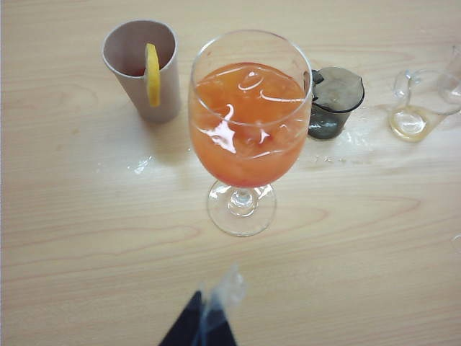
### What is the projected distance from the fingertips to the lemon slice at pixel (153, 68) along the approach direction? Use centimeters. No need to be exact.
22 cm along the approach axis.

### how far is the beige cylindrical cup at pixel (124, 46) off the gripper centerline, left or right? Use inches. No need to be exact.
Should be 4 in to the left.

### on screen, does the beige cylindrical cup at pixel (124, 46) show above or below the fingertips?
The beige cylindrical cup at pixel (124, 46) appears above the fingertips in the picture.

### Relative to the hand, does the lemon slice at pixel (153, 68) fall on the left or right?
Left!

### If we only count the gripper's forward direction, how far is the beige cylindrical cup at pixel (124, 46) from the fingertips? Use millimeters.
Still 299 mm.

